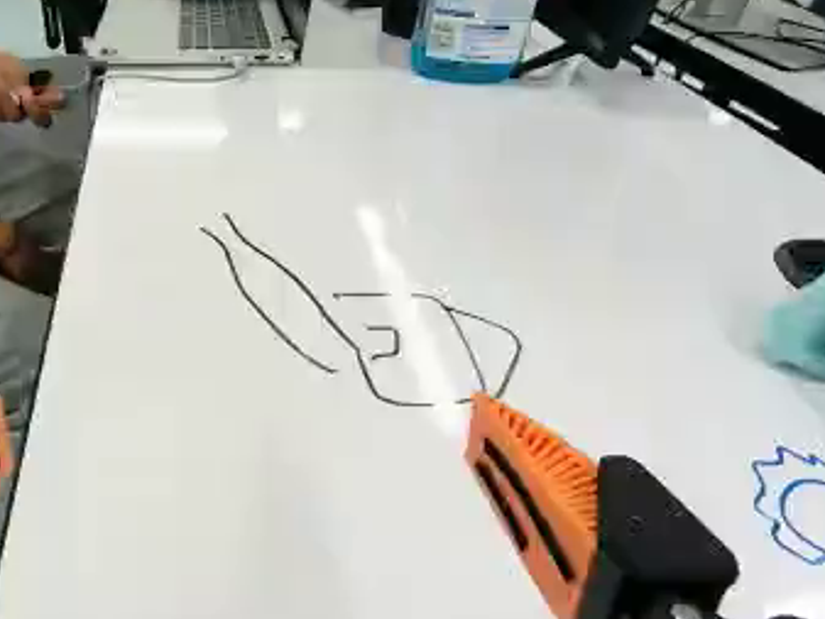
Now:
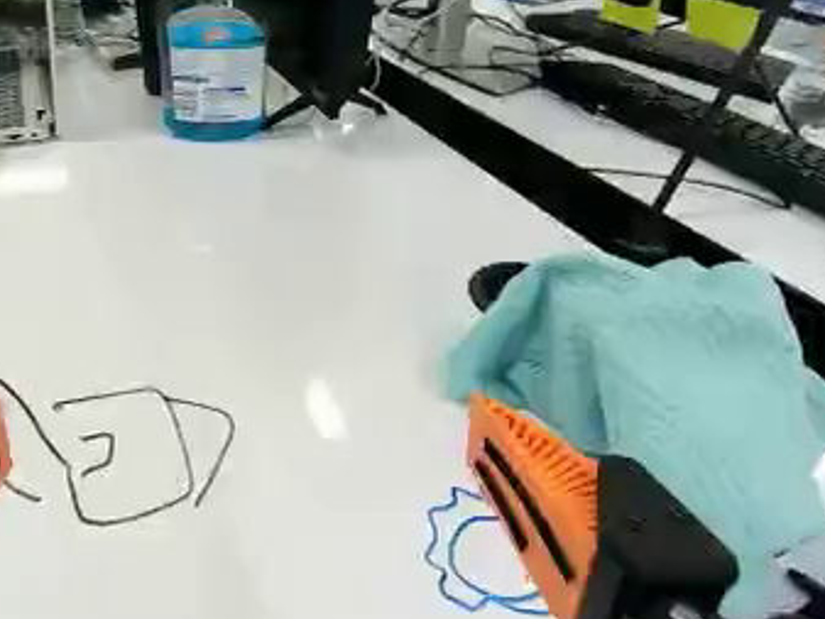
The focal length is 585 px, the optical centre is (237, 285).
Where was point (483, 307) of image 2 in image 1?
[800, 278]
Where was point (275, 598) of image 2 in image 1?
hidden
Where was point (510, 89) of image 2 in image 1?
[803, 65]
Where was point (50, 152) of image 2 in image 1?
[296, 76]
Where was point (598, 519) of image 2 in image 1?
on the gripper
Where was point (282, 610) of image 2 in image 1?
hidden
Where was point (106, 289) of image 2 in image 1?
[370, 203]
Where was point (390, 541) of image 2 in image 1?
[712, 483]
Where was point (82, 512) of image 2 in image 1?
[376, 390]
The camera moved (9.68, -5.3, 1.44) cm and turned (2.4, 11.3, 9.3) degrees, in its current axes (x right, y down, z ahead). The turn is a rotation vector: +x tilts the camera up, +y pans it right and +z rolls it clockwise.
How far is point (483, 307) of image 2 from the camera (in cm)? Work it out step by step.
Match in image 1: (800, 278)
Lens distortion: too large to triangulate
Depth ≈ 41.0 cm
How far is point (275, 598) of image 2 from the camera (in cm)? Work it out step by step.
Match in image 1: hidden, so can't triangulate
Depth ≈ 25.5 cm
